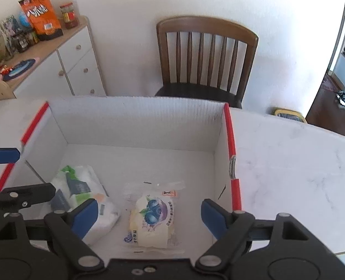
(1) Quick sanity check: the tissue pack seen at 83,186 more than 40 centimetres out from the camera?
Solution: Nope.
(2) Could you estimate how far pixel 255,127 is from the camera? [cm]
Solution: 39.0
(3) Depth-wise, the blueberry bread packet seen at 151,222 or the white sideboard seen at 55,59: which comes first?
Solution: blueberry bread packet
